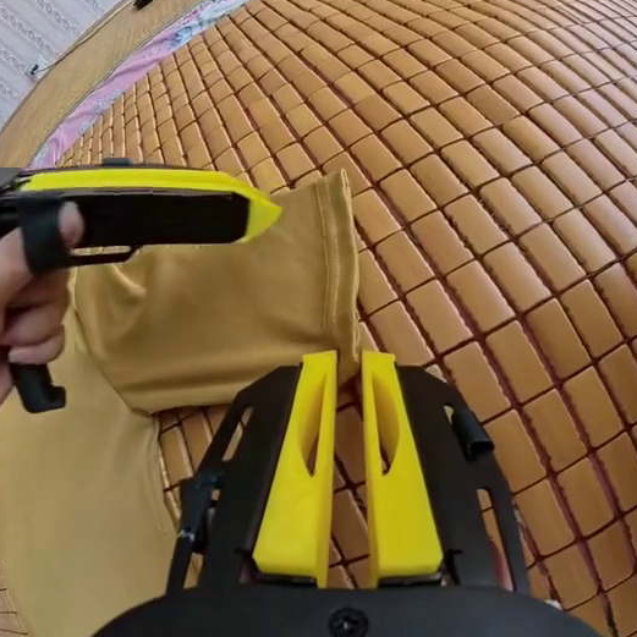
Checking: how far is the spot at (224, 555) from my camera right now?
approximately 2.2 in
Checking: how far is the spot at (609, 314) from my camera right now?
approximately 5.1 in
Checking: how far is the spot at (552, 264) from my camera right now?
approximately 5.8 in
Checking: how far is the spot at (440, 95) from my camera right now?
approximately 7.8 in
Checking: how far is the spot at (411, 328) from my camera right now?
approximately 6.5 in
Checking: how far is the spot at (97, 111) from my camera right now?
approximately 16.7 in
